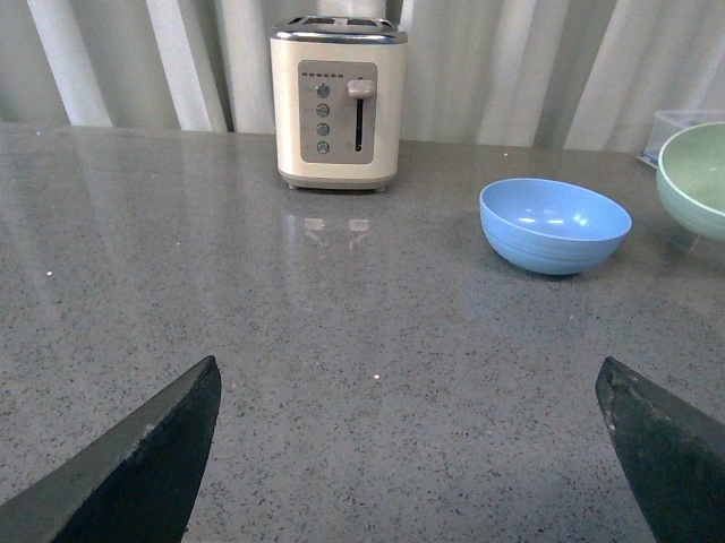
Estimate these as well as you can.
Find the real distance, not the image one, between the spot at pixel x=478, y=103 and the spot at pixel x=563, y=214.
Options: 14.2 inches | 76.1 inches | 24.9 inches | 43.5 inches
14.2 inches
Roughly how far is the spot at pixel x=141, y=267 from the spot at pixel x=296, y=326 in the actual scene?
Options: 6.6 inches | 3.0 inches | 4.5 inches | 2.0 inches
6.6 inches
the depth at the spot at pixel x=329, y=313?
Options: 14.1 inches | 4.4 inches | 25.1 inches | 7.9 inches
14.1 inches
